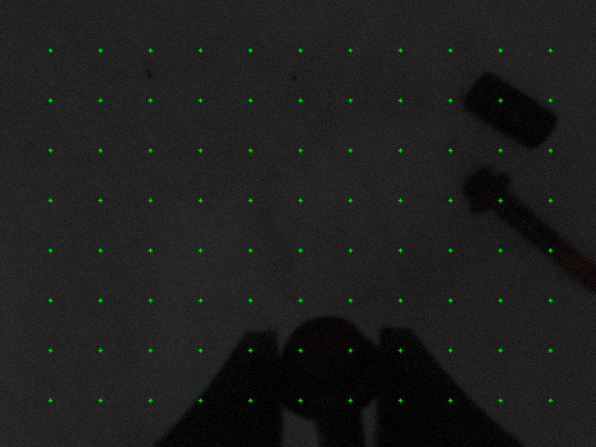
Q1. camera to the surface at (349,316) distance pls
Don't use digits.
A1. two hundred twenty-three millimetres

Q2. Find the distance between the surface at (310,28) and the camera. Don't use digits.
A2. two hundred thirteen millimetres

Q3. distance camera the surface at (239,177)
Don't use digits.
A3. two hundred fifteen millimetres

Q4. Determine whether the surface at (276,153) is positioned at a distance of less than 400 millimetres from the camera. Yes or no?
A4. yes

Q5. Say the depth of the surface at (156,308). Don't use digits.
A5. two hundred fifteen millimetres

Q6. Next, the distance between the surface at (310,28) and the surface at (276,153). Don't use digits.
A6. forty-six millimetres

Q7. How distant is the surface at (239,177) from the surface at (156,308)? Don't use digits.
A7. fifty-three millimetres

